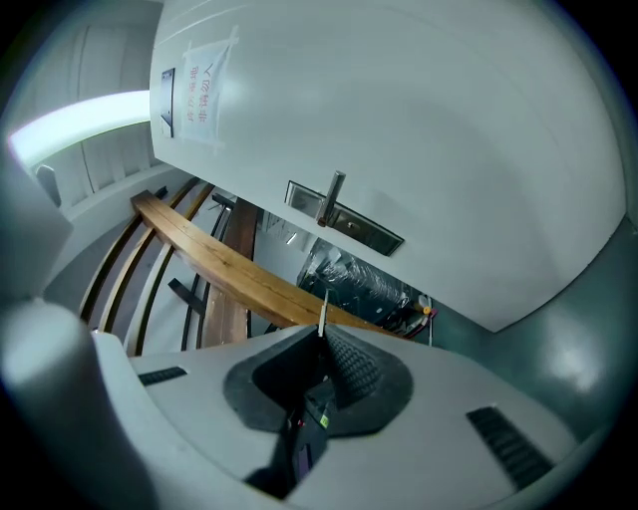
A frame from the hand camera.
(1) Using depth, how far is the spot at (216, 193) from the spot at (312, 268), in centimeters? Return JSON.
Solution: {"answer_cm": 360.2}
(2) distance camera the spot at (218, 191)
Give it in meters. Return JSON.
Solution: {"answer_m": 3.210}
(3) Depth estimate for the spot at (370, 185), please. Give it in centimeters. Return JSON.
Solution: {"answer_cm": 32.0}
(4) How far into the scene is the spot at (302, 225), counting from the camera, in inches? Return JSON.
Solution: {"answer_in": 18.3}
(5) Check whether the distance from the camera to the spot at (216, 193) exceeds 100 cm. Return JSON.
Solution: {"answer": true}
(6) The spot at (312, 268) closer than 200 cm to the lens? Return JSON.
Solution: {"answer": true}
